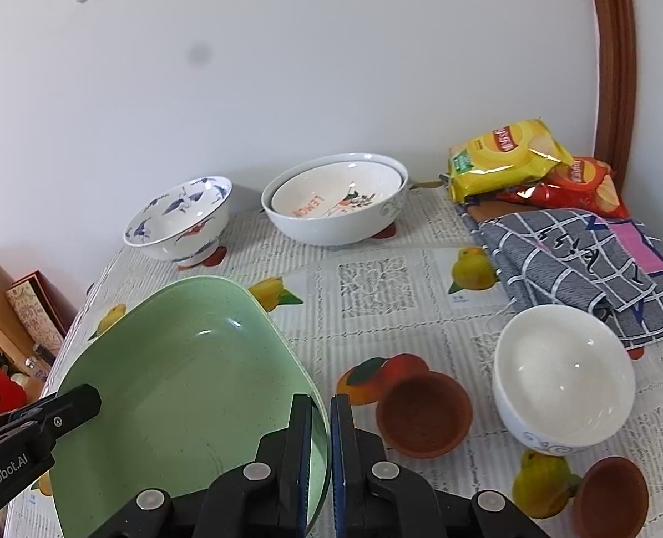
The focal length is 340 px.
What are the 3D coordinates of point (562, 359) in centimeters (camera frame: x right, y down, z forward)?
(20.0, 7.0, 23.8)

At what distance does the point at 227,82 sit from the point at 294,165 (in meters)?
0.180

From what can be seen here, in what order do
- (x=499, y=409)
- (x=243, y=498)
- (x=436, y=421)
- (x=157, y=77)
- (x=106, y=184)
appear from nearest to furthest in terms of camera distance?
(x=243, y=498), (x=499, y=409), (x=436, y=421), (x=157, y=77), (x=106, y=184)

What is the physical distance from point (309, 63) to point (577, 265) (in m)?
0.444

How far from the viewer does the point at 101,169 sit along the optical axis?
517 mm

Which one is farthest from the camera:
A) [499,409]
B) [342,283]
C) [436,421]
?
[342,283]

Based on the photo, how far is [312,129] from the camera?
514 millimetres

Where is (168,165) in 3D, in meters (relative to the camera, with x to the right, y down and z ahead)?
(-0.277, -0.189, 0.530)

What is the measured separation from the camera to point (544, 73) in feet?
1.419

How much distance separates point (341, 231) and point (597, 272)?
302 mm

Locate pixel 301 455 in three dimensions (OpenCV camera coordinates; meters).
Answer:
(-0.007, 0.047, 0.077)

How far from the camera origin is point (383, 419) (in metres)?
0.234

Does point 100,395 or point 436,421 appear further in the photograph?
point 436,421

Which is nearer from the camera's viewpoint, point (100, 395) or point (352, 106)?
point (100, 395)

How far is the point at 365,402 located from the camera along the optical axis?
10.81 inches

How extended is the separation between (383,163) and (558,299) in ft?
1.052

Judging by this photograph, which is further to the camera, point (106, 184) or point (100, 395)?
point (106, 184)

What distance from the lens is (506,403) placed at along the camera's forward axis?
19.0cm

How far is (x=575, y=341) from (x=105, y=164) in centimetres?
72.4

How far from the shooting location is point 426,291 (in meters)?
0.359

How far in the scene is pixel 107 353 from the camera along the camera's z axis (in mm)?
152

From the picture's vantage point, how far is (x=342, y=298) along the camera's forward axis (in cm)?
37.4

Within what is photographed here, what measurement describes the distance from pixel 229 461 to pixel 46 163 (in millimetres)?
704
